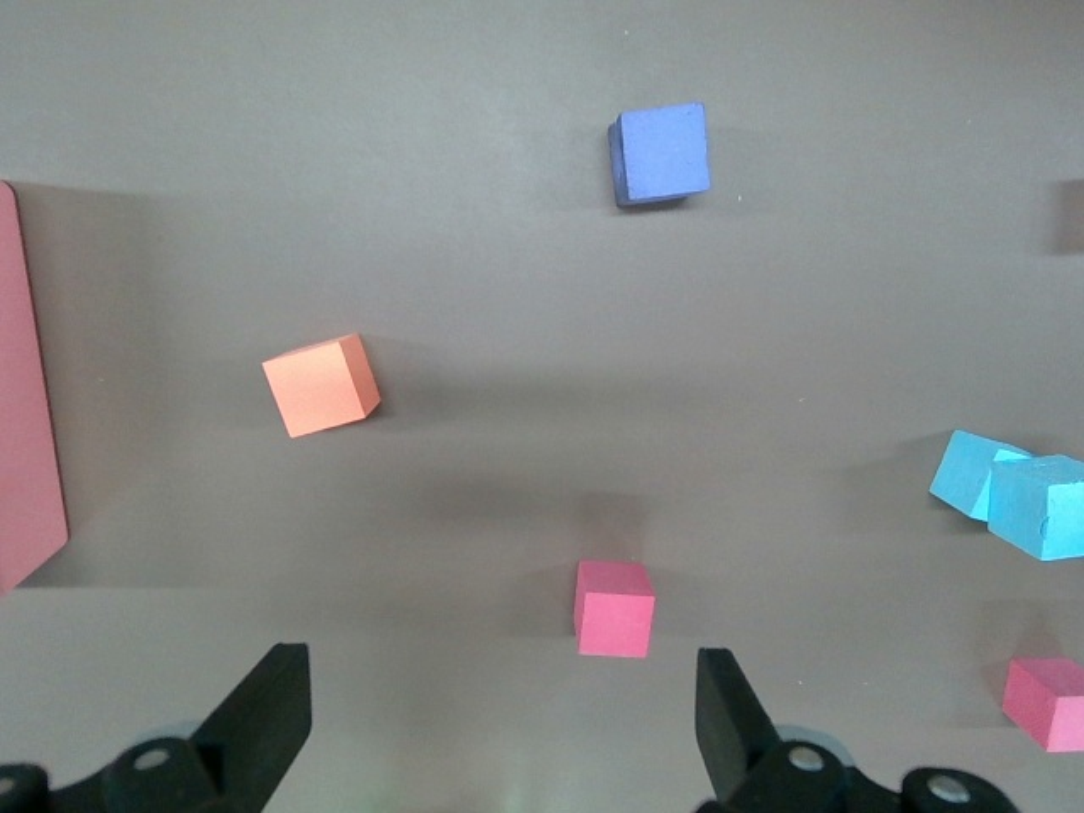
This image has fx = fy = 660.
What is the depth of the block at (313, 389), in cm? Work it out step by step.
Actual size ≈ 7.3 cm
Edges: (277, 402), (370, 371)
Size in the image = √((370 - 277)² + (402 - 371)²) = 98 px
Depth = focal length × actual size / size in the image = 660 × 7.3 / 98 = 49.2 cm
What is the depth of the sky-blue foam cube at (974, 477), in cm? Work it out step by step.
Actual size ≈ 6.5 cm
Edges: (958, 511), (993, 441)
Size in the image = √((993 - 958)² + (511 - 441)²) = 78 px
Depth = focal length × actual size / size in the image = 660 × 6.5 / 78 = 55.0 cm
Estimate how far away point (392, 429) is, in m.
0.556
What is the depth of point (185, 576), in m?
0.579
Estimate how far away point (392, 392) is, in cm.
54.8
